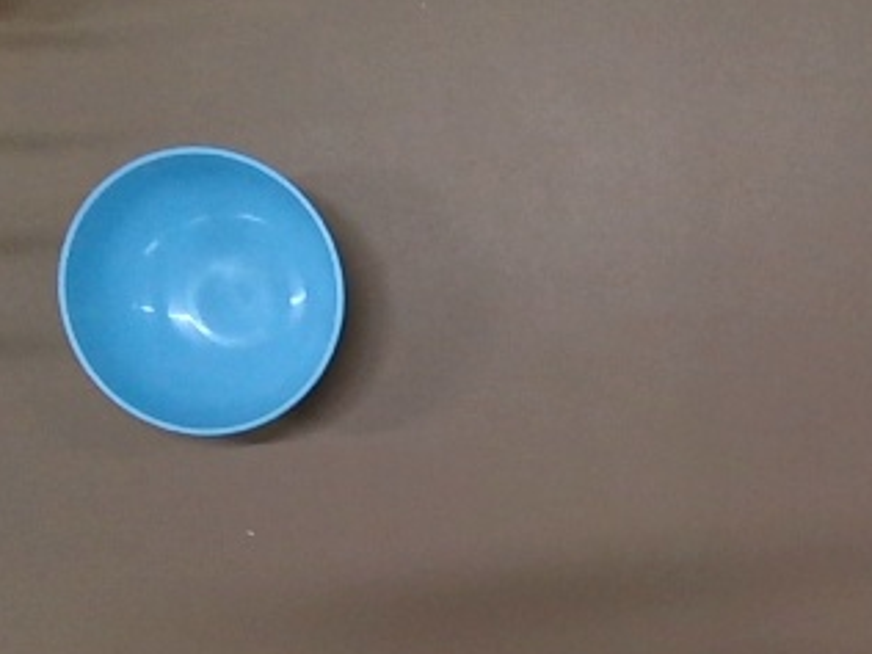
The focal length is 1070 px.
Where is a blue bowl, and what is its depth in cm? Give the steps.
Location: (197, 263)
Edges: (201, 147), (201, 434)
Span in pixels = 434 - 147 = 287 px
True span ≈ 13.9 cm
Depth = focal length * true span / span in pixels = 1070 * 13.9 / 287 = 51.8 cm
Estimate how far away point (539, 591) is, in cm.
57.7
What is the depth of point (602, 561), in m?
0.576
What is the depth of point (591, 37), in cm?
54.5
